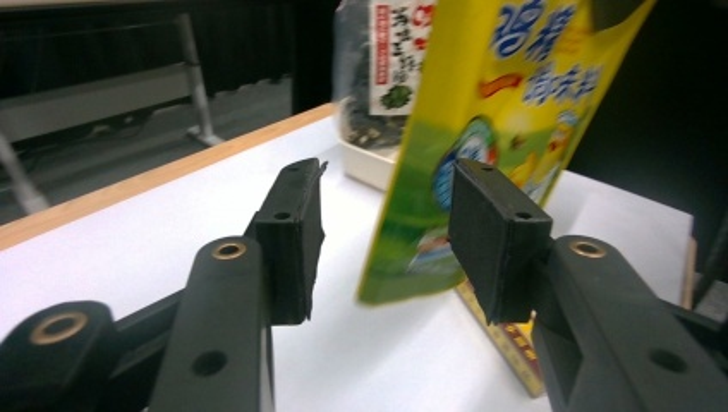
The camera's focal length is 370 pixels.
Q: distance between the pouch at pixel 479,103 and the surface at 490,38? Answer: 2.3 cm.
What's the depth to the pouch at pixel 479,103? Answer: 14.3 cm.
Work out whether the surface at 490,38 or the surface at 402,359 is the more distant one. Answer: The surface at 402,359.
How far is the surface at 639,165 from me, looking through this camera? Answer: 64.5 cm.
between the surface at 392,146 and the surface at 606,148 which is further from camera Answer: The surface at 606,148.
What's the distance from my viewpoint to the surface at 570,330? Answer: 7.0 cm.
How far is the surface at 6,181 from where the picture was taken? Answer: 152.5 cm.
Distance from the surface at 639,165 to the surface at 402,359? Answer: 61.2 cm.
